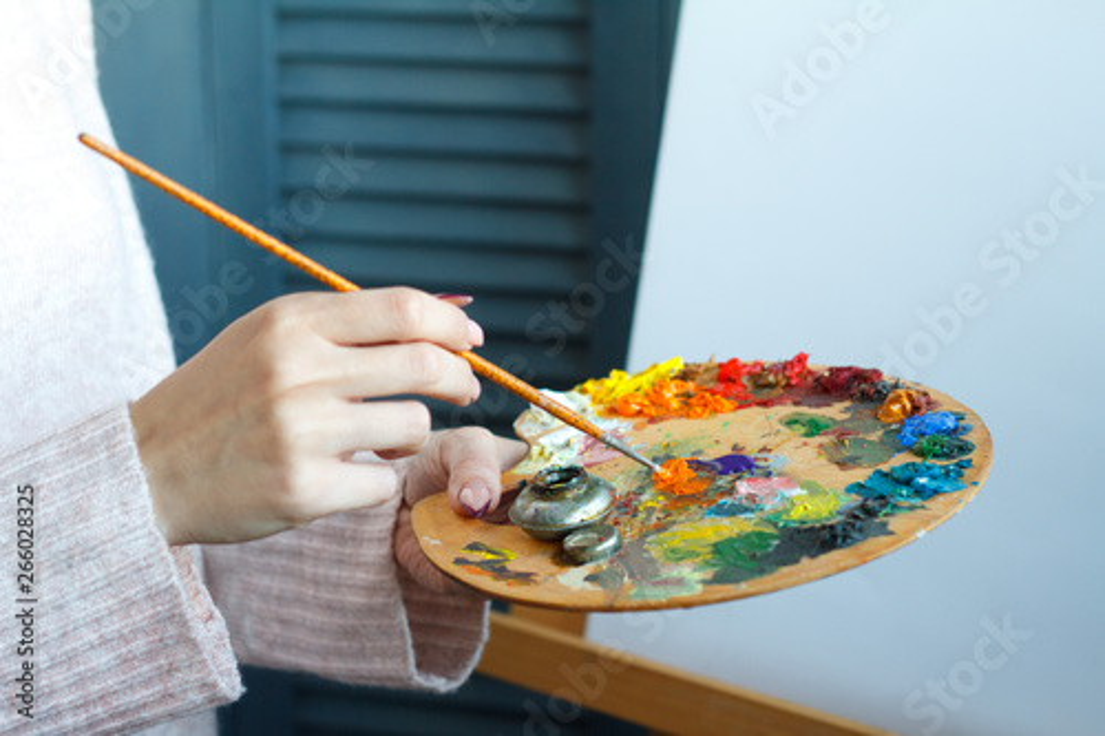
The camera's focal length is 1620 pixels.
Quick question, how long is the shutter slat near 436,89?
0.256 m
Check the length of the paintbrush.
0.304 m
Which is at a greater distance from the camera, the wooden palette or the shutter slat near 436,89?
the shutter slat
